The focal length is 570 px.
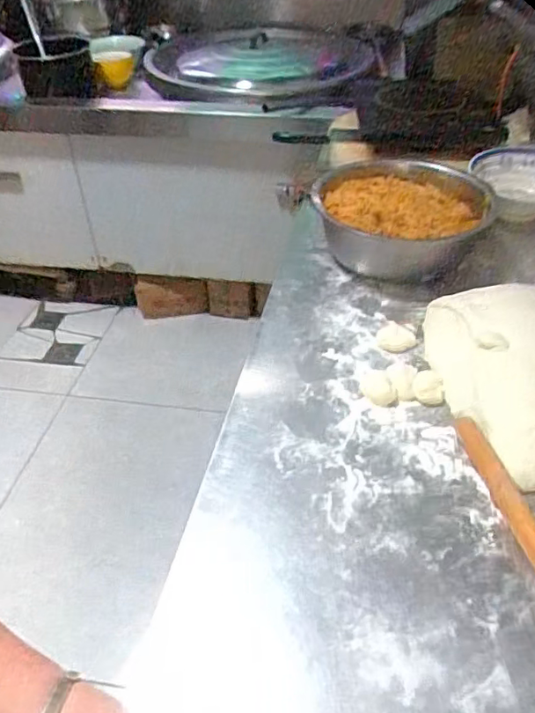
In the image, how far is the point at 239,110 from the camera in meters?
1.62

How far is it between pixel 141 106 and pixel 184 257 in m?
0.53

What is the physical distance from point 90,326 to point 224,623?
1.77 meters

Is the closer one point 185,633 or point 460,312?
point 185,633

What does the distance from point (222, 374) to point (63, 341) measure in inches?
24.87

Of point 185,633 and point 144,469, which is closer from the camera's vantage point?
point 185,633

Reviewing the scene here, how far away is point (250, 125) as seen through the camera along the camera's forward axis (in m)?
1.61

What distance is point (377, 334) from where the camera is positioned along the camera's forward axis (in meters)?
0.81

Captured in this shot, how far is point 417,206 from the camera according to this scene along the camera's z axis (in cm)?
94.7

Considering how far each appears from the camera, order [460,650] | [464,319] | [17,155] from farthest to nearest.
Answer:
[17,155] → [464,319] → [460,650]

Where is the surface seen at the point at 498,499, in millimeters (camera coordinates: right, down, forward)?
(232, 143, 568)

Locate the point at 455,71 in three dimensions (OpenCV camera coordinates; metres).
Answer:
(0.451, -0.683, 1.358)

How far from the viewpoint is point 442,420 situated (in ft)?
2.29

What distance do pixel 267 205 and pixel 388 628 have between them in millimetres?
1476

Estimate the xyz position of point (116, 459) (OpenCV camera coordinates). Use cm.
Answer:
(-44.8, 30.7, 168.3)

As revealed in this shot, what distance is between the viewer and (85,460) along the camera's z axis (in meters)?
1.69

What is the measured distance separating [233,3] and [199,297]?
139.7cm

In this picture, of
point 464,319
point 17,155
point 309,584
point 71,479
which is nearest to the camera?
point 309,584

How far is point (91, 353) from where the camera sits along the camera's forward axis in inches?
80.62

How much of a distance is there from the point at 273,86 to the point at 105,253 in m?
0.82

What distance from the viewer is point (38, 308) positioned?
2.29 m

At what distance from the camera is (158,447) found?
1724mm
